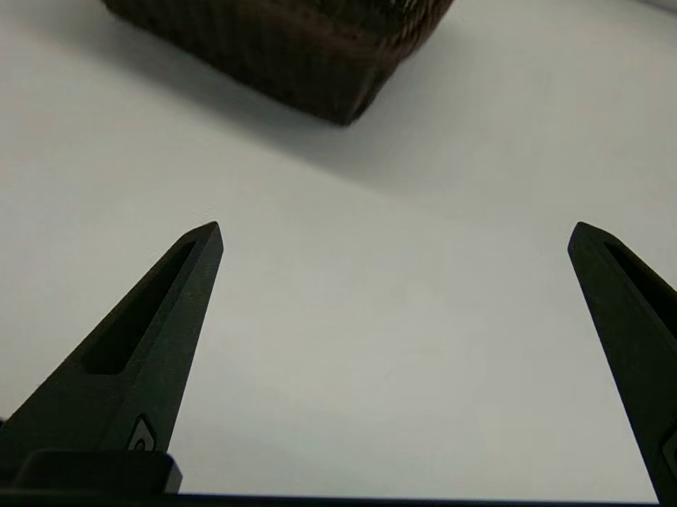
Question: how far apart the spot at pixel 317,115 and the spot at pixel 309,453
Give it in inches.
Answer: 11.9

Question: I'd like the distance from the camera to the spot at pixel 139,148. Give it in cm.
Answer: 39.7

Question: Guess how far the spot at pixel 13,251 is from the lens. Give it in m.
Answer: 0.321

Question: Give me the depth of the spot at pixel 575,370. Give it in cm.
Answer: 43.0

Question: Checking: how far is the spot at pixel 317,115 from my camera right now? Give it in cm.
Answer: 44.0

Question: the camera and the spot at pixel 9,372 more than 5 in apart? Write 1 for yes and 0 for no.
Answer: 1

